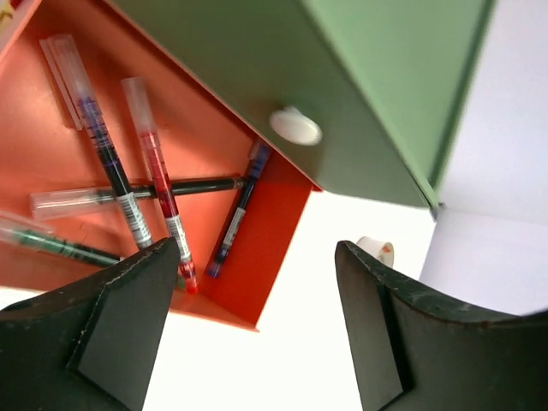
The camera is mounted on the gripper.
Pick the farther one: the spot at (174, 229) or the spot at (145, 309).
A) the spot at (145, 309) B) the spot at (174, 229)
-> B
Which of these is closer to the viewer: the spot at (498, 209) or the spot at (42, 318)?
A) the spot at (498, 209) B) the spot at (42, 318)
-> B
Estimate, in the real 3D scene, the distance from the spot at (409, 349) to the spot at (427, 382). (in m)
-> 0.007 m.
